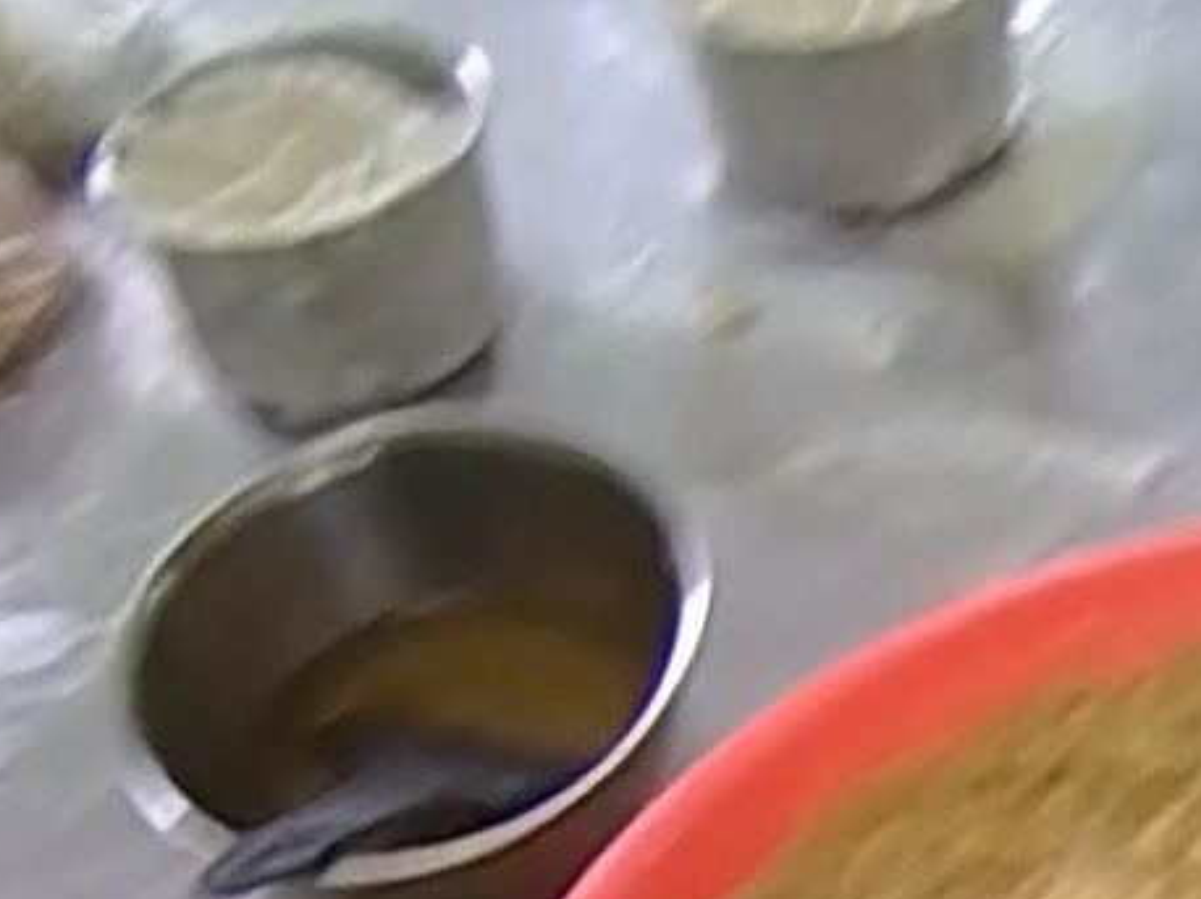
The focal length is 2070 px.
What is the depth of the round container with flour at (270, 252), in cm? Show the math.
Endpoints: (86, 196), (489, 196)
Physical size: about 15.7 cm
Size in the image = 489 - 86 = 403 px
Depth = focal length * physical size / size in the image = 2070 * 15.7 / 403 = 80.6 cm
